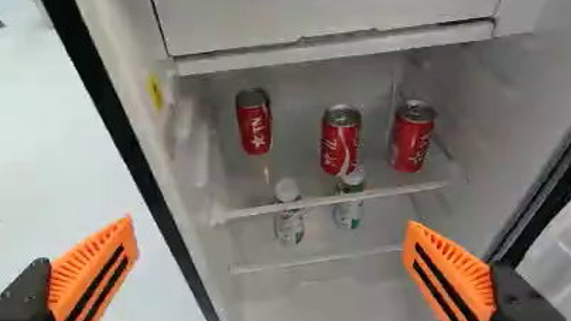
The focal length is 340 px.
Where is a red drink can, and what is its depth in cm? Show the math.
Location: (413, 120)
Opposite edges: (403, 172), (418, 101)
Apparent size = √((418 - 403)² + (172 - 101)²) = 73 px
True size ≈ 11.1 cm
Distance = focal length × true size / apparent size = 340 × 11.1 / 73 = 51.7 cm
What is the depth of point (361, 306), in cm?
76.1
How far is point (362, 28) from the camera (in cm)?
33.5
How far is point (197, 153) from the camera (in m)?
0.468
